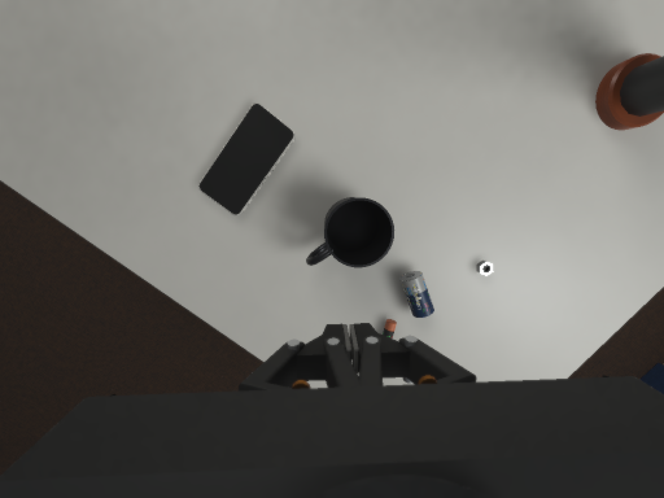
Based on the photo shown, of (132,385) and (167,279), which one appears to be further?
(132,385)

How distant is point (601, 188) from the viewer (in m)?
0.404

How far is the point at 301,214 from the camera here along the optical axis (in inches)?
15.71

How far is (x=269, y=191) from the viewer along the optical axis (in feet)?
1.285

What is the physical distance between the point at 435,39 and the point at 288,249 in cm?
34.3

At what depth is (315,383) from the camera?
1.479ft

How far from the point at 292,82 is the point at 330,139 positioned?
0.087 metres

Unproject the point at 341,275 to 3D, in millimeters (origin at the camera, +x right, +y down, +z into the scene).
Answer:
(15, 40, 418)

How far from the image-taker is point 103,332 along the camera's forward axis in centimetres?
106.0

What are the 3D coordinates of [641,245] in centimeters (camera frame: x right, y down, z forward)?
(47.4, -0.5, 42.3)

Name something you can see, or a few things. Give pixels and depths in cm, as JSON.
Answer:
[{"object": "phone", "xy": [247, 160], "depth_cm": 37.5}, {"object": "nut", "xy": [488, 267], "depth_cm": 41.8}, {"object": "mug", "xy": [355, 234], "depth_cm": 40.3}, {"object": "battery", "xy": [416, 295], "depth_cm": 39.3}]

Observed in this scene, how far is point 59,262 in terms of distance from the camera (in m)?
1.004

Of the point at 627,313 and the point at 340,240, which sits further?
the point at 627,313

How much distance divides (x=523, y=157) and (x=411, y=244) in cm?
19.8

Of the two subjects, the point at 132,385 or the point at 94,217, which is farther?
the point at 132,385

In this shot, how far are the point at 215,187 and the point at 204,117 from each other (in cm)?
9.3

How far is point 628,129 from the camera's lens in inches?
15.08

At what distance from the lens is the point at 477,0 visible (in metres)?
0.354
